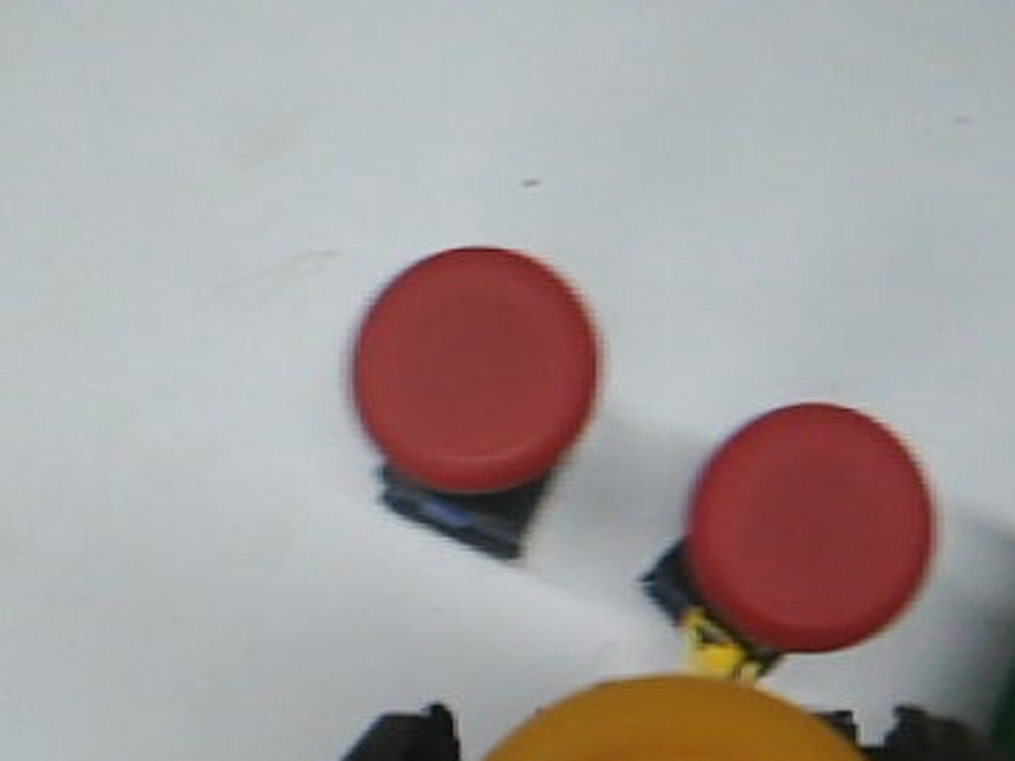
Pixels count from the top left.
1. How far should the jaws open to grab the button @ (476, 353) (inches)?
1.4 inches
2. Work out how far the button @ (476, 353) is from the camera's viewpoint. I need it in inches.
8.2 inches
